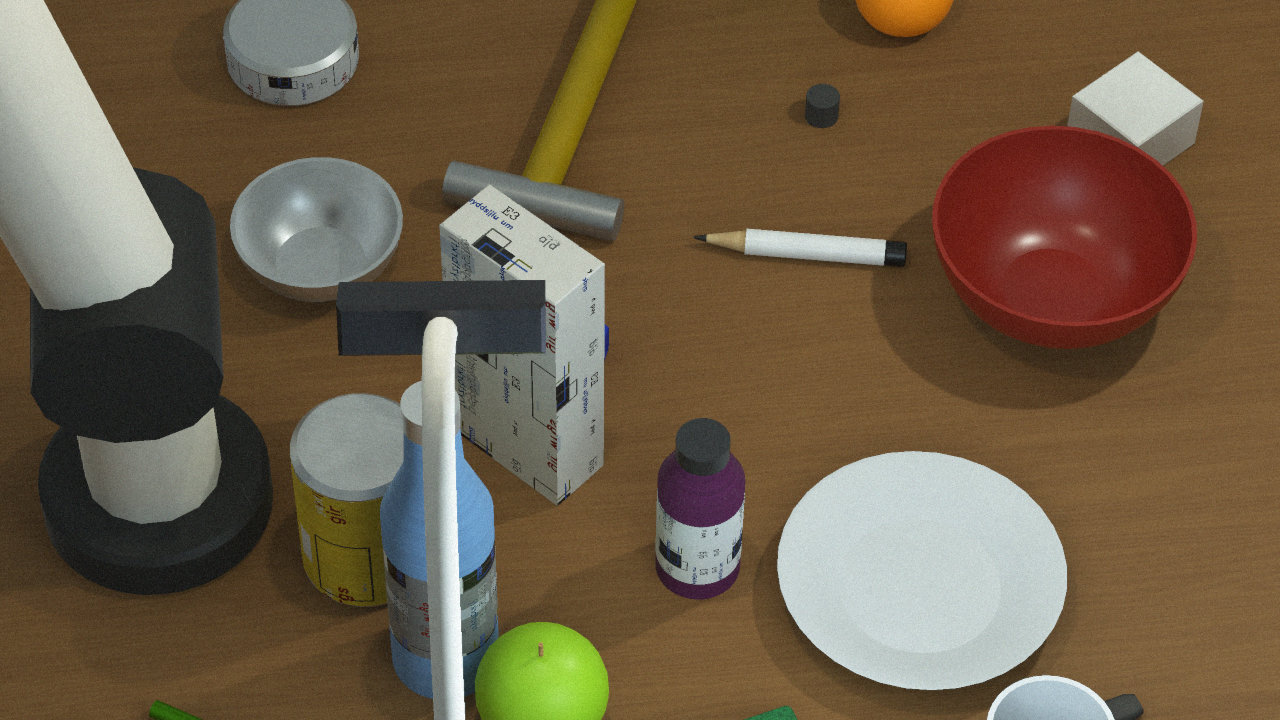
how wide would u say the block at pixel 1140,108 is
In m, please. Approximately 0.07 meters.
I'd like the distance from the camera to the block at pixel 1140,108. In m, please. Approximately 2.05 meters.
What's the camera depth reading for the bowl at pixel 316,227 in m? Approximately 2.03 meters.
